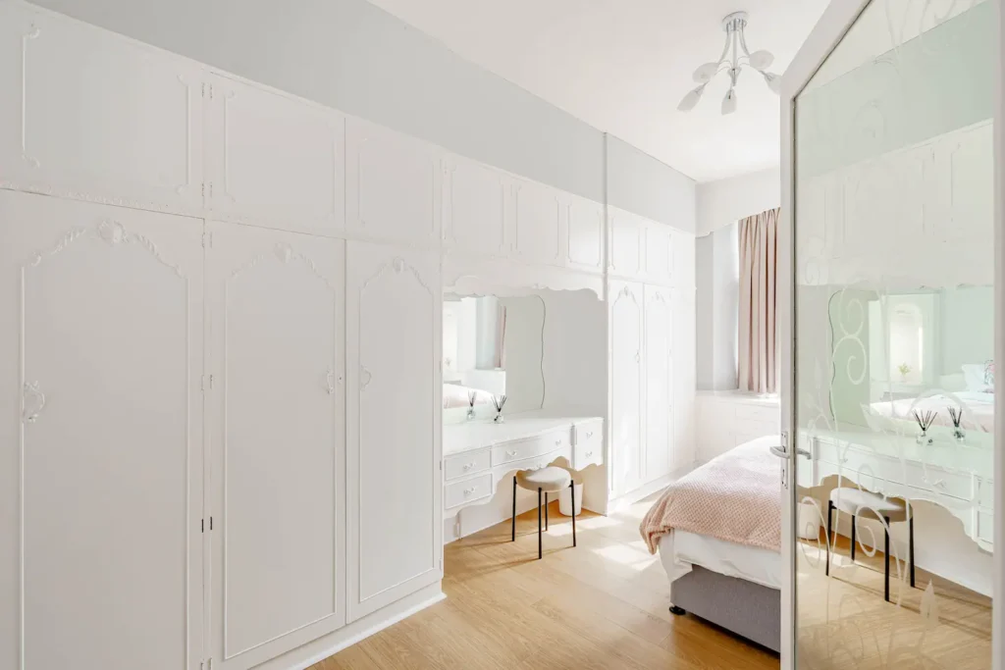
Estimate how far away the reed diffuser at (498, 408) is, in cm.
360.2
